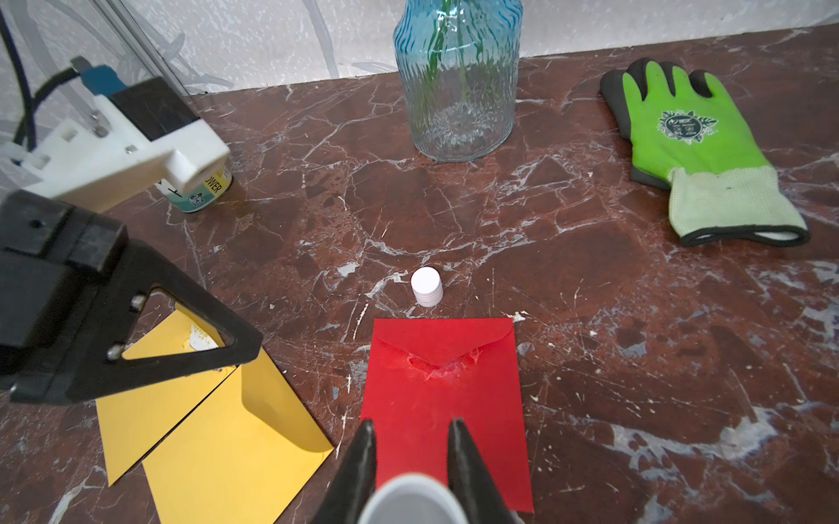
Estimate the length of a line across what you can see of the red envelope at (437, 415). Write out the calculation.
Physical size ≈ 10.9 cm
Edges: (361, 416), (522, 415)
Apparent size = √((522 − 361)² + (416 − 415)²) = 161 px
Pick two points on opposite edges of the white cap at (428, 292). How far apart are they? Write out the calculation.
Physical size ≈ 3.1 cm
Edges: (422, 267), (432, 306)
Apparent size = √((432 − 422)² + (306 − 267)²) = 40 px
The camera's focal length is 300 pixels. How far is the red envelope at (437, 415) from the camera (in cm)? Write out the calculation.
Depth = focal length × physical size / apparent size = 300 × 10.9 / 161 = 20.3 cm
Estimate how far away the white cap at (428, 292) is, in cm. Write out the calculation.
Depth = focal length × physical size / apparent size = 300 × 3.1 / 40 = 23.2 cm
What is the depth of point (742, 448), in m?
0.162
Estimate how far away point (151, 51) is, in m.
0.598
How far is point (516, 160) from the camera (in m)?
0.320
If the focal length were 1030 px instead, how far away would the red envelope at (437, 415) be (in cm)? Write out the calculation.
Depth = focal length × physical size / apparent size = 1030 × 10.9 / 161 = 69.7 cm
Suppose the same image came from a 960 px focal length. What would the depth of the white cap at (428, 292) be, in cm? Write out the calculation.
Depth = focal length × physical size / apparent size = 960 × 3.1 / 40 = 74.4 cm
